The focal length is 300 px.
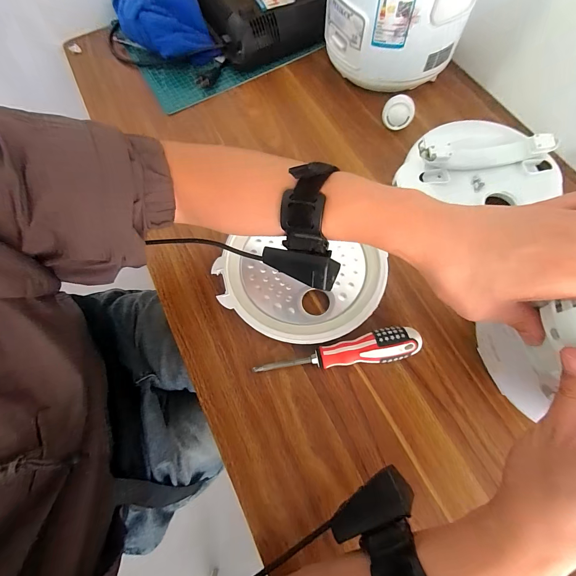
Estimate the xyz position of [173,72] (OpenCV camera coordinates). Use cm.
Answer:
(-20.4, -38.5, 54.2)

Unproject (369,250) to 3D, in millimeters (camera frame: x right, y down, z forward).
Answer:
(96, -45, 360)

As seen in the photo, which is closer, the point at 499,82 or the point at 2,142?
the point at 2,142

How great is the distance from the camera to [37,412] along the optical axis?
0.778ft

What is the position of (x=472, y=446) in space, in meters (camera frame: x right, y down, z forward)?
(0.195, 0.167, 0.320)

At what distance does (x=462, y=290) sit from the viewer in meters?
0.22

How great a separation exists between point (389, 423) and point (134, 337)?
0.36 meters

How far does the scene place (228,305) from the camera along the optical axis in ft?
1.18

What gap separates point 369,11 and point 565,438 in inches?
19.41

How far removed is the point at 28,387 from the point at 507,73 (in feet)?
2.35

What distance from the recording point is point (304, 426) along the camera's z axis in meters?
0.33

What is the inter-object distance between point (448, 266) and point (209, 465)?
47.6 cm

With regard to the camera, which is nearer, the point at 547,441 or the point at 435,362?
the point at 547,441

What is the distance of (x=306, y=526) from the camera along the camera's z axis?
0.29 meters

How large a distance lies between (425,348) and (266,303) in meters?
0.19

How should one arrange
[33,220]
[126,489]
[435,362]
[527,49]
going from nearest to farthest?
[33,220]
[435,362]
[126,489]
[527,49]

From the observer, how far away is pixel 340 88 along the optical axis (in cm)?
50.3

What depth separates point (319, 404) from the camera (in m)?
0.34

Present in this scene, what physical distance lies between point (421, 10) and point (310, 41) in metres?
0.22

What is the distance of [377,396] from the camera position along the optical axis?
0.34 metres

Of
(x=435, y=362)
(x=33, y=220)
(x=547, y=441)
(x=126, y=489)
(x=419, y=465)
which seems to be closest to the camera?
(x=547, y=441)

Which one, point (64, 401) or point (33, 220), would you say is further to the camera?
point (64, 401)

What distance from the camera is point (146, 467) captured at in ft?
1.34
